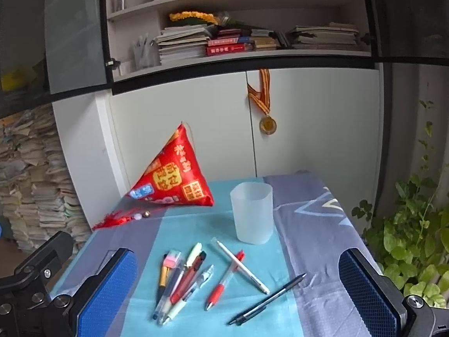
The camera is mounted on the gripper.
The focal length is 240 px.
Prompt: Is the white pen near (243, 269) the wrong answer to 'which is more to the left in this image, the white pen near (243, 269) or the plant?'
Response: no

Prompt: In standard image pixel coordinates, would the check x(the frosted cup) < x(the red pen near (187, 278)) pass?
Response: no

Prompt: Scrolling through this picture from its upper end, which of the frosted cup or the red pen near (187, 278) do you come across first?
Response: the frosted cup

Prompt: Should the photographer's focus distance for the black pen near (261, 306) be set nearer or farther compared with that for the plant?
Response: nearer

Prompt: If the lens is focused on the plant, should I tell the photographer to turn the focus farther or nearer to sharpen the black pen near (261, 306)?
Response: nearer

